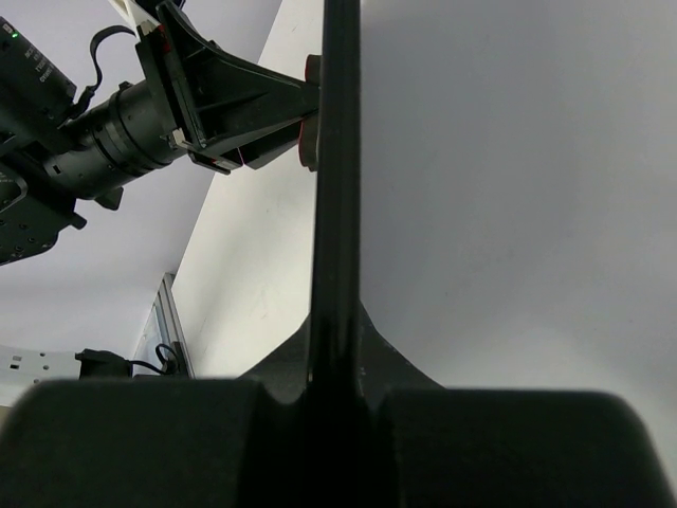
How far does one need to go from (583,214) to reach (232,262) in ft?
1.492

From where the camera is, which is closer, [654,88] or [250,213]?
[654,88]

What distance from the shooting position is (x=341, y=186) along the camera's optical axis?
0.087 meters

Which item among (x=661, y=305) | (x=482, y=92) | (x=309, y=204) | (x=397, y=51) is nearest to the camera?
(x=661, y=305)

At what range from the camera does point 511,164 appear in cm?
25.0

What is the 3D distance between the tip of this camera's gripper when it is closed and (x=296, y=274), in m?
0.275

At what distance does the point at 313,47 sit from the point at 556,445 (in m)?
0.569

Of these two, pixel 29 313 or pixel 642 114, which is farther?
pixel 29 313

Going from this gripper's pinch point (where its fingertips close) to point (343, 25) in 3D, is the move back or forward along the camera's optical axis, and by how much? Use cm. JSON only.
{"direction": "back", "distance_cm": 5.0}

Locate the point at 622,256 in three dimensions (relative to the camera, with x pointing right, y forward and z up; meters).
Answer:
(0.132, 0.191, 0.001)

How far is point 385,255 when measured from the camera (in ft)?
1.056

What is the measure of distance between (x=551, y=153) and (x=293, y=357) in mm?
207

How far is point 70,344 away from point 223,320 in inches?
17.70

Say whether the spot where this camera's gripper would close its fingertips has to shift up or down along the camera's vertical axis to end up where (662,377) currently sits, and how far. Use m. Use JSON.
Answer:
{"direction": "down", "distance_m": 0.031}

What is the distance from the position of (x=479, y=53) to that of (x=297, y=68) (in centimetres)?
31.7

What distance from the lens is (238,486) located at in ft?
0.107

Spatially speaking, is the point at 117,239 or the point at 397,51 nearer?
the point at 397,51

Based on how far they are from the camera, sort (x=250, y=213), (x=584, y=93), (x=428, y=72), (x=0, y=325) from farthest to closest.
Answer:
1. (x=0, y=325)
2. (x=250, y=213)
3. (x=428, y=72)
4. (x=584, y=93)

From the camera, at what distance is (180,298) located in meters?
0.736

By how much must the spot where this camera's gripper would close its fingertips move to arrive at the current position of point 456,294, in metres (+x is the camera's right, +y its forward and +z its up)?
(0.075, 0.111, -0.004)

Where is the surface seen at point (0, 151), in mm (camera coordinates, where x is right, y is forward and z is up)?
(-220, 265, 70)

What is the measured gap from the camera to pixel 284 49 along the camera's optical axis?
0.606 metres

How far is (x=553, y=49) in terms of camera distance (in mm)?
246

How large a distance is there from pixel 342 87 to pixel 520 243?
175mm

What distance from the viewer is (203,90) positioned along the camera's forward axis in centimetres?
26.8

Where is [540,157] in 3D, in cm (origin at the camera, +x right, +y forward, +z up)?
(11.6, 23.6, 5.9)

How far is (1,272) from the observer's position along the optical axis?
0.688 metres
